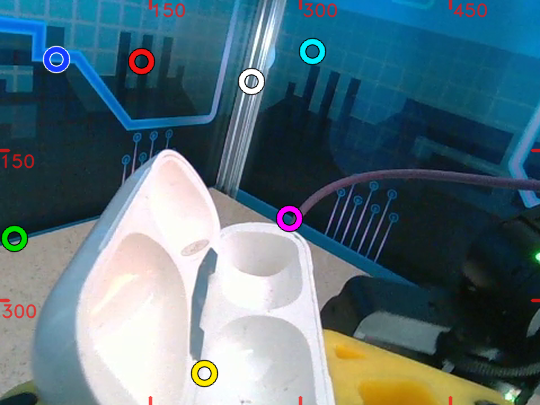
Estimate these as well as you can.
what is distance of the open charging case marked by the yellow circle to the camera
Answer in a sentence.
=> The distance between the camera and the open charging case marked by the yellow circle comes out to 6.3 cm.
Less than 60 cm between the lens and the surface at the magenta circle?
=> no
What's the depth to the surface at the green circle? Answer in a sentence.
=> The estimated depth of the surface at the green circle from the camera is 61.6 cm.
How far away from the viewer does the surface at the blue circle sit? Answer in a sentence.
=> The distance from the camera to the surface at the blue circle is 56.5 cm.
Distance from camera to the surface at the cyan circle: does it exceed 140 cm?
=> no
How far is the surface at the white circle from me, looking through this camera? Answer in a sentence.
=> The distance between the camera and the surface at the white circle comes out to 88.9 cm.
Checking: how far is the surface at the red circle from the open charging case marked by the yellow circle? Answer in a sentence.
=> The estimated distance from the open charging case marked by the yellow circle to the surface at the red circle is 69.1 cm.
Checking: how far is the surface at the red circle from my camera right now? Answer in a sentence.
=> The surface at the red circle sits 67.8 cm from the camera.
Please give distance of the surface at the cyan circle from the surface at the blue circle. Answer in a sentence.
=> The Euclidean distance from the surface at the cyan circle to the surface at the blue circle measures 45.9 cm.
